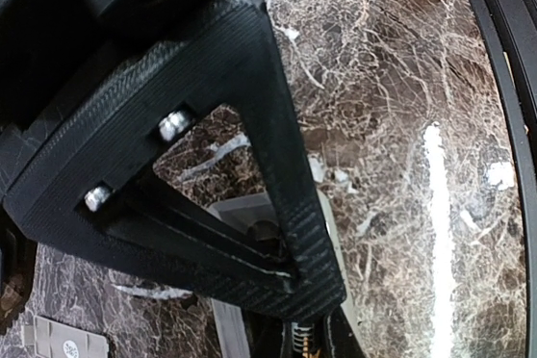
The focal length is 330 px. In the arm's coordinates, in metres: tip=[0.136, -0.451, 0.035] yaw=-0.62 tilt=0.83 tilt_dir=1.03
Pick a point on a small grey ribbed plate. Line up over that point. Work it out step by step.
Small grey ribbed plate: at (63, 345)
Going straight down, the gripper lands at: (307, 313)
Offset right in the image ≈ -0.126 m
Offset up in the image ≈ -0.035 m
Image right, in the arm's axes = (cos(yaw), sin(yaw)) = (cos(-0.62), sin(-0.62)) = (0.814, -0.581)
Image up, in the arm's axes = (-sin(yaw), cos(yaw)) = (0.581, 0.814)
Move = offset right · image right + offset up · image up = -0.126 · (0.814, -0.581) + (-0.035) · (0.581, 0.814) = (-0.123, 0.045) m
Target = tip + move = (0.136, -0.451) + (-0.123, 0.045) = (0.013, -0.406) m
Distance to move = √((-0.123)² + 0.045²) = 0.131 m
Lined up before moving (within 0.02 m)? 0.131 ≥ 0.02, so no
